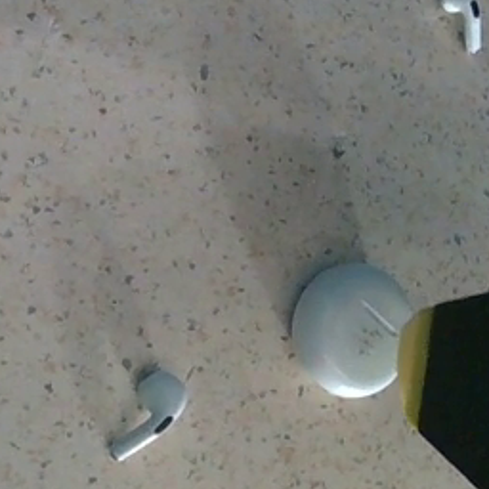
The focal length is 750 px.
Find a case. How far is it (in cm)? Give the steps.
Pixel: (354, 329)
Opposite edges: (331, 395), (366, 262)
Size in pixels = √((366 − 331)² + (395 − 262)²) = 138 px
Real size ≈ 5.0 cm
Distance from the camera = focal length × real size ÷ size in pixels = 750 × 5.0 ÷ 138 = 27.2 cm
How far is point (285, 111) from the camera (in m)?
0.279
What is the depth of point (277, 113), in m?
0.278
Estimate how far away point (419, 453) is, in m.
0.307
